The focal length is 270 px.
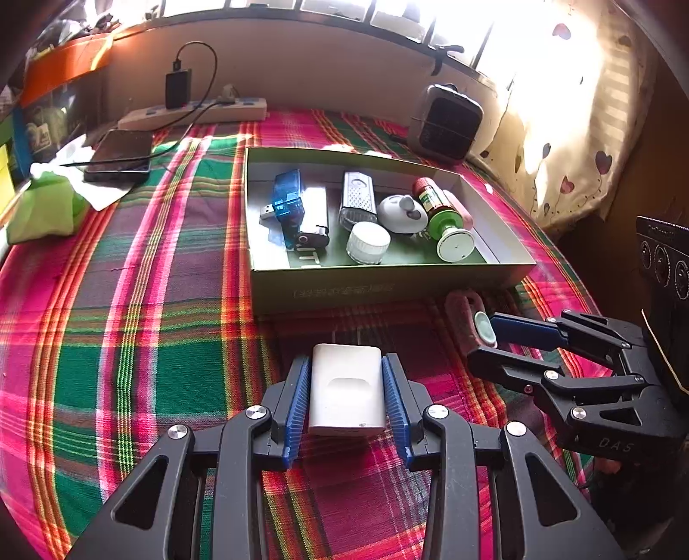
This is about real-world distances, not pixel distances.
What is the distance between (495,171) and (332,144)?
410 mm

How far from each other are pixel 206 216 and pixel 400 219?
155mm

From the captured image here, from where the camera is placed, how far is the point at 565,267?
1.034ft

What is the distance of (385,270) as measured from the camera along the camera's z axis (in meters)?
0.138

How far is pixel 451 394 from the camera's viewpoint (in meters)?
0.140

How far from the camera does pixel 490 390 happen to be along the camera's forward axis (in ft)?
0.485

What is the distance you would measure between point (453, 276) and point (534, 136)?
596 mm

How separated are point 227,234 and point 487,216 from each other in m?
0.255

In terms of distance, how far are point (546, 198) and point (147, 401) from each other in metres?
0.755

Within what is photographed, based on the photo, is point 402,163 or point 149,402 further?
point 402,163

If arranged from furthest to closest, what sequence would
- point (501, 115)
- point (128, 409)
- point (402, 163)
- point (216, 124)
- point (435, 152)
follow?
point (501, 115) → point (435, 152) → point (216, 124) → point (402, 163) → point (128, 409)

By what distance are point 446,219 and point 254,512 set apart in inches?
9.06

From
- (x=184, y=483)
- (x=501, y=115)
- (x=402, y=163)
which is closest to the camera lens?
(x=184, y=483)

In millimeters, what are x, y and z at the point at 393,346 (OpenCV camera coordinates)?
(29, 32, 152)

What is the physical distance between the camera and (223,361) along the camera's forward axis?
0.121 metres

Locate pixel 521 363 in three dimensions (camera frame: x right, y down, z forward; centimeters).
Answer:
(9.2, 3.6, 11.1)

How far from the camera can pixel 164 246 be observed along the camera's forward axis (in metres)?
0.153

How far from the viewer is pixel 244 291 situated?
5.81 inches

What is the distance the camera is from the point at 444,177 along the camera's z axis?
27.6 centimetres

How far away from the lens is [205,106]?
11.72 inches

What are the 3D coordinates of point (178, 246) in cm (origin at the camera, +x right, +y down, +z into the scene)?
(-11.3, -3.2, 15.6)

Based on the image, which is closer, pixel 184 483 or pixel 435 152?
pixel 184 483

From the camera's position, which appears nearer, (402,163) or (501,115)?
(402,163)
